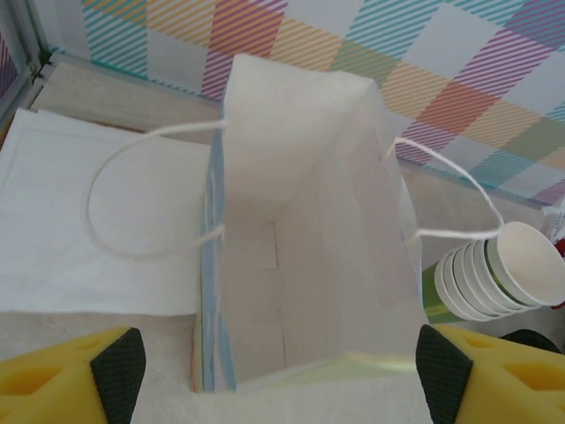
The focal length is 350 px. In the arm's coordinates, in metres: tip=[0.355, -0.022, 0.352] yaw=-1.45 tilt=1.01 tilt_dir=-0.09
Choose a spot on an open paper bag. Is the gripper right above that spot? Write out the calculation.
Open paper bag: at (266, 132)
Where the gripper would land: (178, 395)
Gap right in the picture ~ 0.033 m
Gap up in the picture ~ 0.202 m
Picture right, in the arm's axes = (cos(yaw), sin(yaw)) = (cos(-1.45), sin(-1.45)) = (0.121, -0.993)
Picture up, in the arm's axes = (-sin(yaw), cos(yaw)) = (0.993, 0.121)
Move = gap right * picture right + gap up * picture up = 0.033 * (0.121, -0.993) + 0.202 * (0.993, 0.121) = (0.205, -0.008) m
Target = tip + move = (0.355, -0.022) + (0.205, -0.008) = (0.560, -0.030) m
Distance to move = sqrt(0.205**2 + (-0.008)**2) = 0.205 m
Lined up (within 0.02 m)? 0.205 >= 0.02, so no
